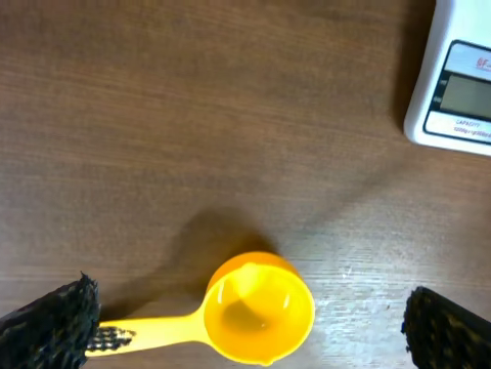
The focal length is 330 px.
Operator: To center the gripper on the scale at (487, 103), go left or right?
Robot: Right
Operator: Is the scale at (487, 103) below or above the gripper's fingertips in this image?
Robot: Above
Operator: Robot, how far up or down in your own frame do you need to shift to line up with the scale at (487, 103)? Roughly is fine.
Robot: Up 3 centimeters
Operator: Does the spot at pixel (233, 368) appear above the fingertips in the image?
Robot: No
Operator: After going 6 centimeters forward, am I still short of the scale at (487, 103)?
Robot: Yes
